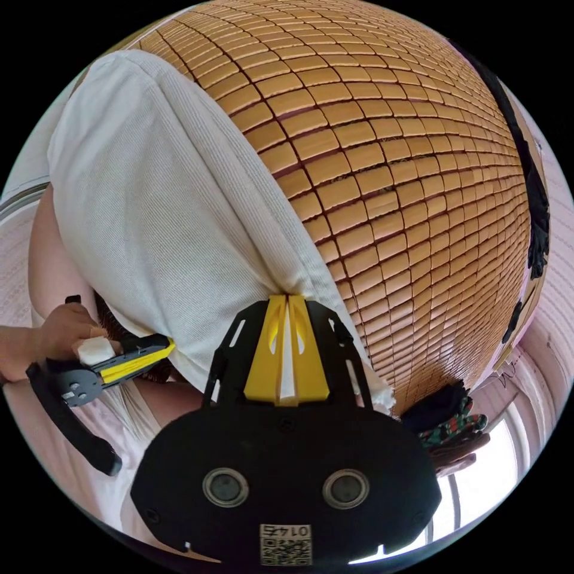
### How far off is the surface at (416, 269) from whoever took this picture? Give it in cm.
17 cm.

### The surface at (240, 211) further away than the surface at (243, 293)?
No.

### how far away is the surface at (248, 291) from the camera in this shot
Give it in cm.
16 cm.

